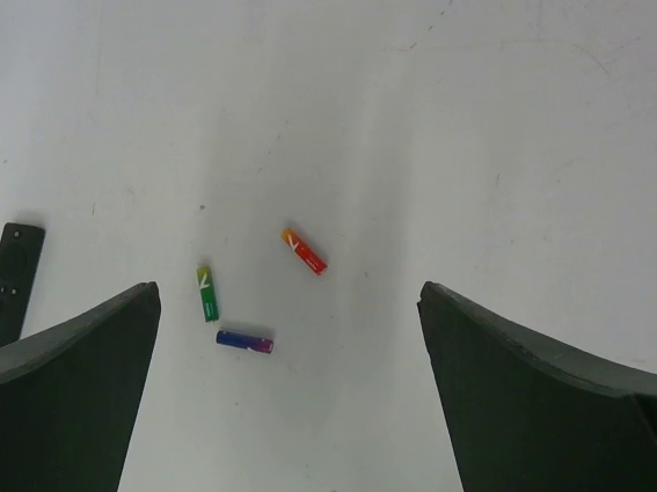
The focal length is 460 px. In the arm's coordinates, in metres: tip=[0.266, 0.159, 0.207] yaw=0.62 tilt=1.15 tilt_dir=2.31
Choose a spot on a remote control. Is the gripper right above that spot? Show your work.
Remote control: pixel (16, 261)
Going straight down, the gripper lands at: (358, 324)
Offset right in the picture ≈ -0.294 m
Offset up in the picture ≈ 0.060 m
Picture right, in the arm's axes = (cos(yaw), sin(yaw)) = (cos(0.62), sin(0.62)) = (0.814, 0.581)
Picture up, in the arm's axes = (-sin(yaw), cos(yaw)) = (-0.581, 0.814)
Move = offset right · picture right + offset up · picture up = -0.294 · (0.814, 0.581) + 0.060 · (-0.581, 0.814) = (-0.274, -0.122) m
Goal = tip + move = (0.266, 0.159) + (-0.274, -0.122) = (-0.008, 0.037) m
Distance to move = √((-0.274)² + (-0.122)²) = 0.300 m
Lined up (within 0.02 m)? 0.300 ≥ 0.02, so no
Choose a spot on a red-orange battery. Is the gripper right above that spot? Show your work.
Red-orange battery: pixel (292, 239)
Going straight down, the gripper lands at: (358, 324)
Offset right in the picture ≈ -0.046 m
Offset up in the picture ≈ 0.065 m
Picture right, in the arm's axes = (cos(yaw), sin(yaw)) = (cos(0.62), sin(0.62)) = (0.814, 0.581)
Picture up, in the arm's axes = (-sin(yaw), cos(yaw)) = (-0.581, 0.814)
Move = offset right · picture right + offset up · picture up = -0.046 · (0.814, 0.581) + 0.065 · (-0.581, 0.814) = (-0.075, 0.026) m
Goal = tip + move = (0.266, 0.159) + (-0.075, 0.026) = (0.191, 0.185) m
Distance to move = √((-0.075)² + 0.026²) = 0.079 m
Lined up (within 0.02 m)? 0.079 ≥ 0.02, so no
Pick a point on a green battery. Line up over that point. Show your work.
Green battery: pixel (205, 273)
Going straight down, the gripper lands at: (358, 324)
Offset right in the picture ≈ -0.117 m
Offset up in the picture ≈ 0.042 m
Picture right, in the arm's axes = (cos(yaw), sin(yaw)) = (cos(0.62), sin(0.62)) = (0.814, 0.581)
Picture up, in the arm's axes = (-sin(yaw), cos(yaw)) = (-0.581, 0.814)
Move = offset right · picture right + offset up · picture up = -0.117 · (0.814, 0.581) + 0.042 · (-0.581, 0.814) = (-0.120, -0.034) m
Goal = tip + move = (0.266, 0.159) + (-0.120, -0.034) = (0.146, 0.125) m
Distance to move = √((-0.120)² + (-0.034)²) = 0.125 m
Lined up before the move (within 0.02 m)? 0.125 ≥ 0.02, so no
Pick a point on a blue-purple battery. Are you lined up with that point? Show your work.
Blue-purple battery: pixel (235, 339)
Going straight down, the gripper lands at: (358, 324)
Offset right in the picture ≈ -0.092 m
Offset up in the picture ≈ -0.010 m
Picture right, in the arm's axes = (cos(yaw), sin(yaw)) = (cos(0.62), sin(0.62)) = (0.814, 0.581)
Picture up, in the arm's axes = (-sin(yaw), cos(yaw)) = (-0.581, 0.814)
Move = offset right · picture right + offset up · picture up = -0.092 · (0.814, 0.581) + (-0.010) · (-0.581, 0.814) = (-0.069, -0.062) m
Goal = tip + move = (0.266, 0.159) + (-0.069, -0.062) = (0.197, 0.097) m
Distance to move = √((-0.069)² + (-0.062)²) = 0.093 m
Lined up (within 0.02 m)? 0.093 ≥ 0.02, so no
